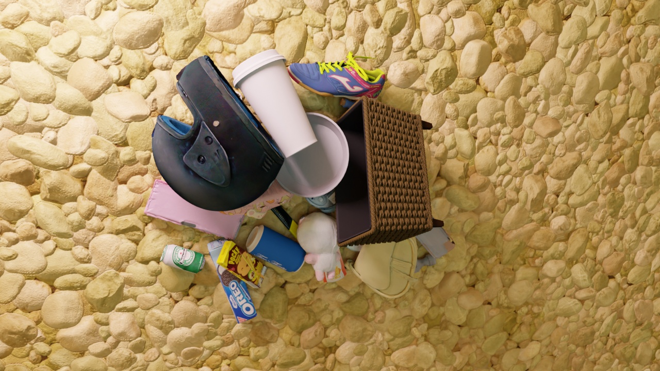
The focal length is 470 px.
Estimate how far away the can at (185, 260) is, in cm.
118.0
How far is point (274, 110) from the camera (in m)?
1.00
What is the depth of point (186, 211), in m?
1.15
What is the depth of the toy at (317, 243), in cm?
122.8
